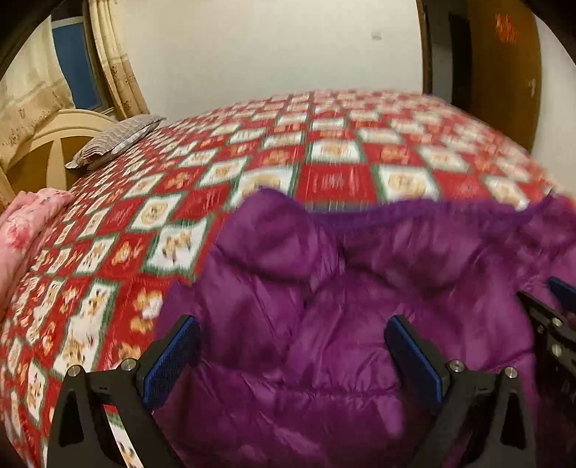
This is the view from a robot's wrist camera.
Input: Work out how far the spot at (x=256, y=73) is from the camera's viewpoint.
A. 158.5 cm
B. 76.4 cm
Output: A
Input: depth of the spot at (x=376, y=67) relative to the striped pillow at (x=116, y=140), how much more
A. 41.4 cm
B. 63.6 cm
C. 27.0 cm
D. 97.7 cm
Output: B
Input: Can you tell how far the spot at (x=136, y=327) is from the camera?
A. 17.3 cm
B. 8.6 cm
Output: A
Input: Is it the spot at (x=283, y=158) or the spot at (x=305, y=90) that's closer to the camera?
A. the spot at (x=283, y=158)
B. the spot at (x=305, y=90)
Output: A
